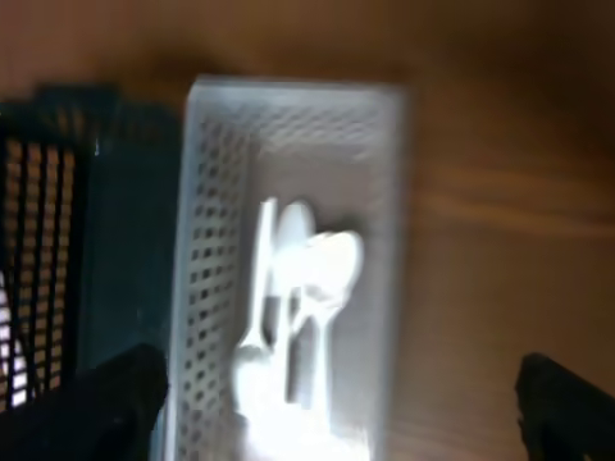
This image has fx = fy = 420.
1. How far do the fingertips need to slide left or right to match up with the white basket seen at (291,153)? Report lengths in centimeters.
3.7 centimeters left to line up with the white basket seen at (291,153).
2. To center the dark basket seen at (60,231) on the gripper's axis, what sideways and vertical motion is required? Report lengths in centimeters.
Aligning the claw with the dark basket seen at (60,231) in the gripper's own frame takes 20.7 centimeters left and 5.7 centimeters down.
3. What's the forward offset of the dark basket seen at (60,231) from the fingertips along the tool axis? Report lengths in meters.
Roughly 0.204 meters.
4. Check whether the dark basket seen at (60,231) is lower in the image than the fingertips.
No.
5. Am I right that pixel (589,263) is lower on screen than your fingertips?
No.
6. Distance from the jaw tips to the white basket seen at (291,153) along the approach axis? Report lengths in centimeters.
Approx. 24.2 centimeters.
